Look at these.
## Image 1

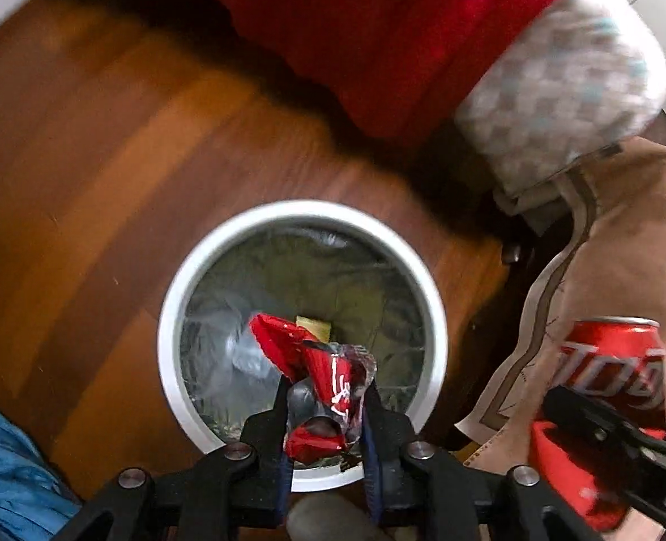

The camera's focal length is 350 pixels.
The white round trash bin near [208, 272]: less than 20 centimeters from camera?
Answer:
nope
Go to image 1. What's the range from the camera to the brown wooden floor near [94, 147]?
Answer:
about 52.8 centimeters
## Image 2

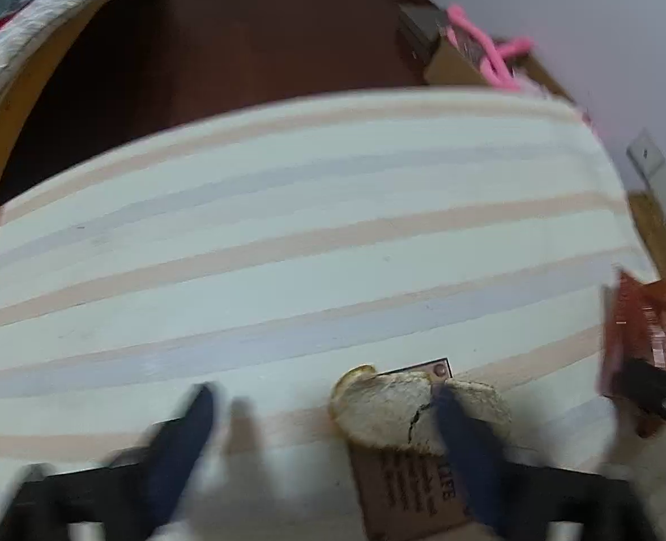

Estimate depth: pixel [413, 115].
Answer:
about 19.6 centimeters
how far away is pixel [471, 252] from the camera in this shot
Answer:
about 15.9 centimeters
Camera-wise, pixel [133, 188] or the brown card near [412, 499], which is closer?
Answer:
the brown card near [412, 499]
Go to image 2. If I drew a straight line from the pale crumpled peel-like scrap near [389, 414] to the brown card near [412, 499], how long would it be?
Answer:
about 4.1 centimeters
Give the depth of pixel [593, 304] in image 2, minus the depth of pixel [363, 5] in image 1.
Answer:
-23.0 centimeters
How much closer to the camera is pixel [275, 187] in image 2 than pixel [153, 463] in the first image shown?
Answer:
26.7 centimeters
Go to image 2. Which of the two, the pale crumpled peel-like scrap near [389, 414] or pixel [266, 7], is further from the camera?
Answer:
pixel [266, 7]
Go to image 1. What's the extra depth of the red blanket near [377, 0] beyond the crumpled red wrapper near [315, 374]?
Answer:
about 27.0 centimeters
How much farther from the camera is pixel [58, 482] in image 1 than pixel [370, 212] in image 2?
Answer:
16.7 centimeters
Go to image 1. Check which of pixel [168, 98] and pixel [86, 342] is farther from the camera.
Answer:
pixel [168, 98]
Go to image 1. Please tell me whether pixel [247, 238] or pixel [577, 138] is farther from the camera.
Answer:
pixel [577, 138]
